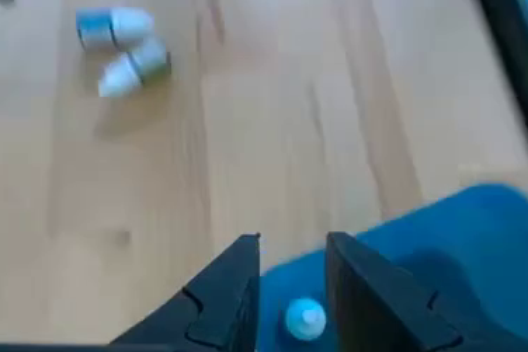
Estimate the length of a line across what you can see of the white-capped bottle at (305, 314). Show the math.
Actual size ≈ 2.0 cm
Opposite edges: (305, 298), (305, 340)
Apparent size = 340 - 298 = 42 px
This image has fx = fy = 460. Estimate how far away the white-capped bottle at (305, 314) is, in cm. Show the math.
Depth = focal length * actual size / apparent size = 460 * 2.0 / 42 = 21.9 cm
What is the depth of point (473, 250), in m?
0.23
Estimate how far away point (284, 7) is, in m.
0.31
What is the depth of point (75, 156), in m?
0.28
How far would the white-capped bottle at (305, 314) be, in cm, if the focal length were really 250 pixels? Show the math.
Depth = focal length * actual size / apparent size = 250 * 2.0 / 42 = 11.9 cm
